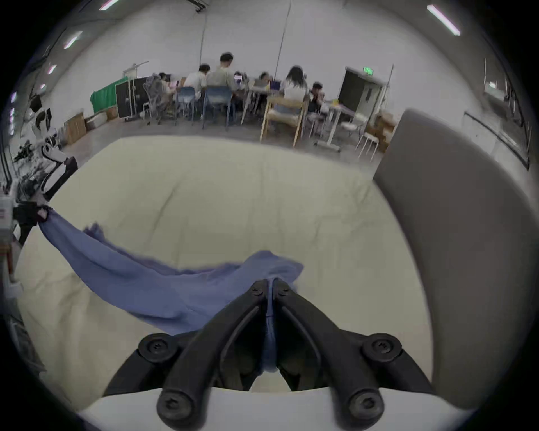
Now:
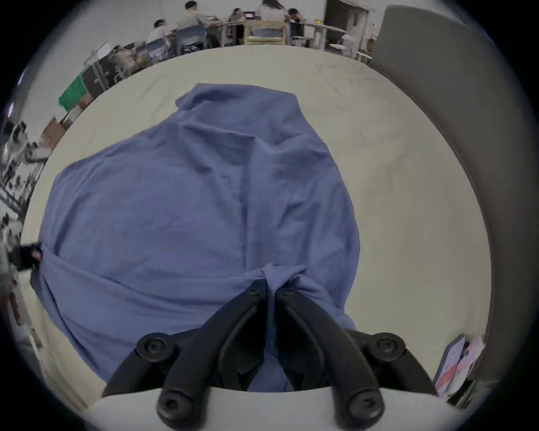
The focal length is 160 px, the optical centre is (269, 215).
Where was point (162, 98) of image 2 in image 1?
[171, 255]
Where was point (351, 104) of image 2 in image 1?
[327, 291]
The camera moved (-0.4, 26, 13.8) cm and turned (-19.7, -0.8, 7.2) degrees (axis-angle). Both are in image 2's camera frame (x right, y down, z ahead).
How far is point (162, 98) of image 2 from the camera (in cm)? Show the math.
Match in image 1: (171, 255)
Lens distortion: too large to triangulate
Depth: about 22.9 cm
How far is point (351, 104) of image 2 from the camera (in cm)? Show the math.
Match in image 1: (327, 291)
Lens distortion: too large to triangulate
Depth: about 24.1 cm
